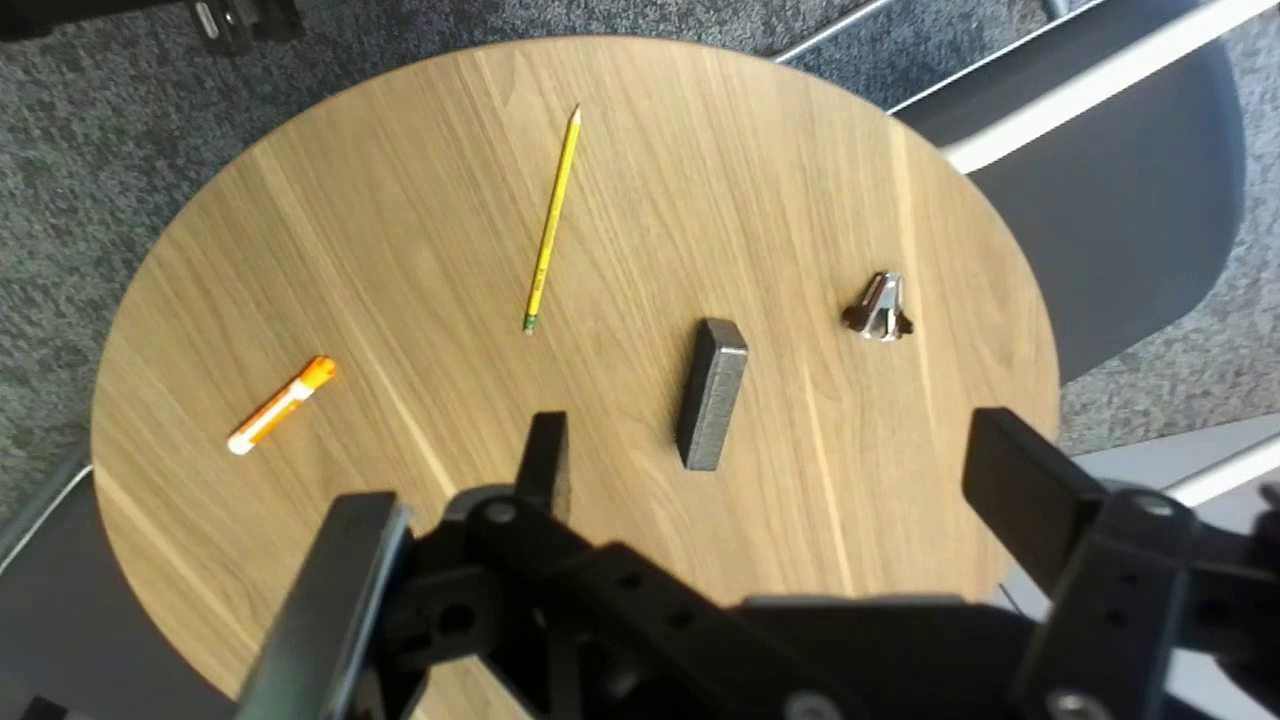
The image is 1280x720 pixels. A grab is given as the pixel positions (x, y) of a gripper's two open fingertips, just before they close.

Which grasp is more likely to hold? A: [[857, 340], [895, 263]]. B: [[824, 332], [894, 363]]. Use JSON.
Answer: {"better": "A", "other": "misses"}

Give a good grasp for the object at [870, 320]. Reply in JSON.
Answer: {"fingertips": [[843, 297], [919, 325]]}

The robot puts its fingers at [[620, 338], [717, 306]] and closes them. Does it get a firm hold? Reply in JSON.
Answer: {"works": false, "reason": "misses"}

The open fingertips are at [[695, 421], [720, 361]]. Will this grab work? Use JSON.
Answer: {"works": false, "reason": "too_narrow"}

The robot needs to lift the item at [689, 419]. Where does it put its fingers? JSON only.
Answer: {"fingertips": [[672, 394], [743, 389]]}

